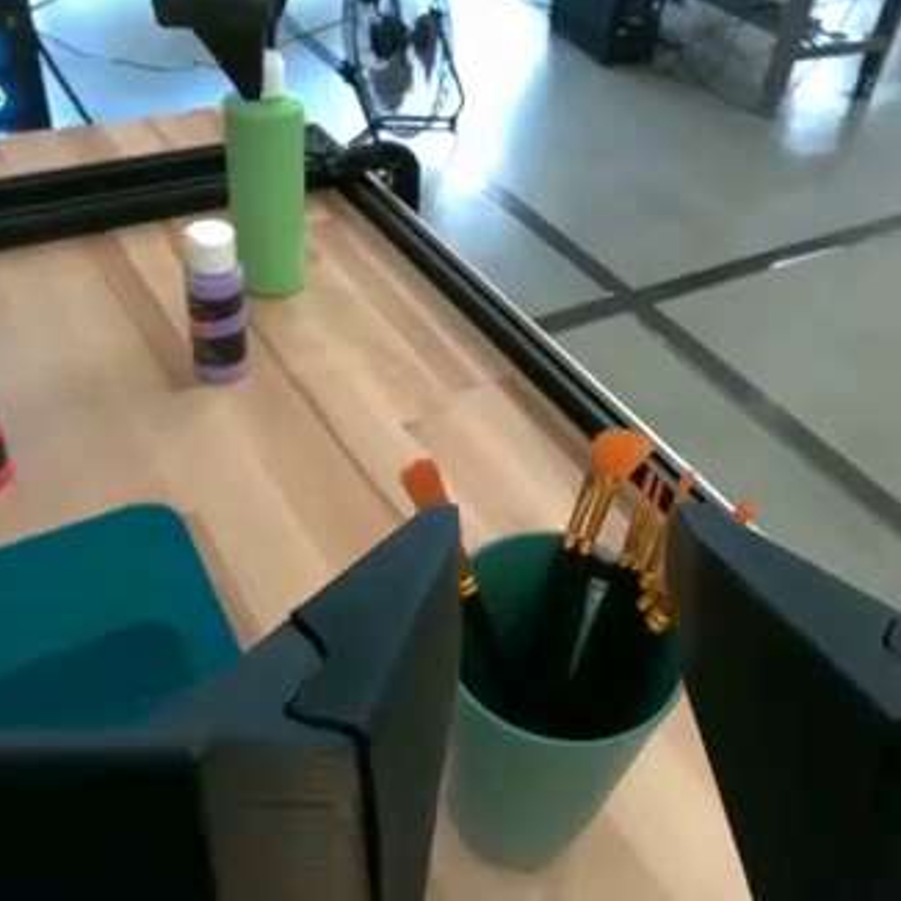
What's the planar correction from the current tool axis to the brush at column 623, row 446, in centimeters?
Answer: 3.3 to the right / 7.2 down
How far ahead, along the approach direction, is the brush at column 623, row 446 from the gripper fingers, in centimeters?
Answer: 19.3
